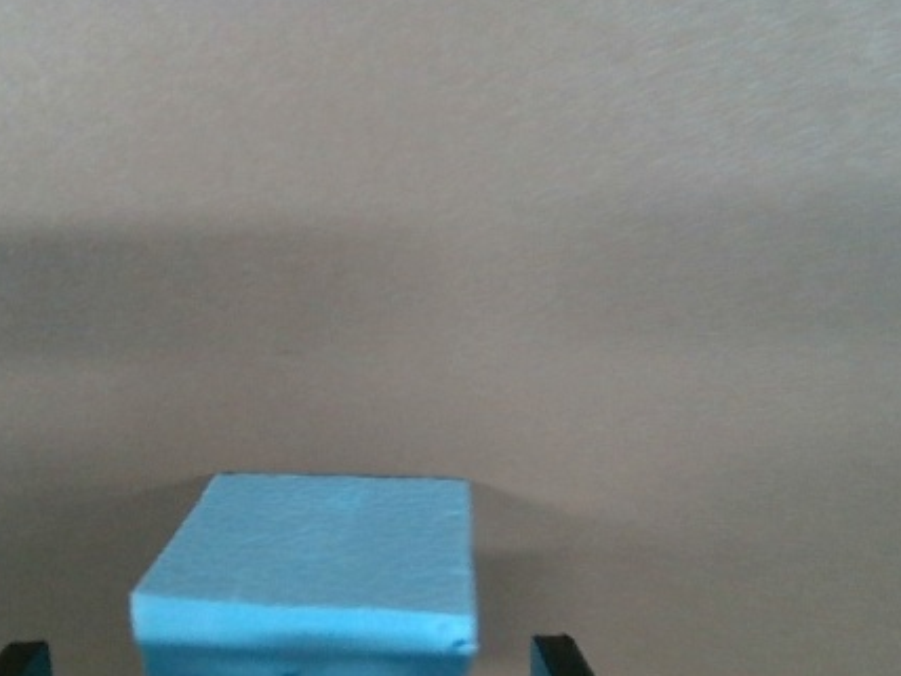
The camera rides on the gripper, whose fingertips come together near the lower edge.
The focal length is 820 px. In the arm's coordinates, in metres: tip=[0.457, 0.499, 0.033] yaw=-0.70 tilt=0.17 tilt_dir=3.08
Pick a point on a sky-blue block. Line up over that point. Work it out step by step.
Sky-blue block: pixel (308, 624)
Where the gripper would land: (294, 660)
Offset right in the picture ~ 0.009 m
Offset up in the picture ~ 0.028 m
Picture right, in the arm's axes = (cos(yaw), sin(yaw)) = (cos(-0.70), sin(-0.70)) = (0.765, -0.644)
Picture up, in the arm's axes = (-sin(yaw), cos(yaw)) = (0.644, 0.765)
Move = offset right * picture right + offset up * picture up = 0.009 * (0.765, -0.644) + 0.028 * (0.644, 0.765) = (0.025, 0.016) m
Target = tip + move = (0.457, 0.499) + (0.025, 0.016) = (0.482, 0.515) m
Distance to move = sqrt(0.025**2 + 0.016**2) = 0.030 m
Lined up before the move (within 0.02 m)? 0.030 >= 0.02, so no
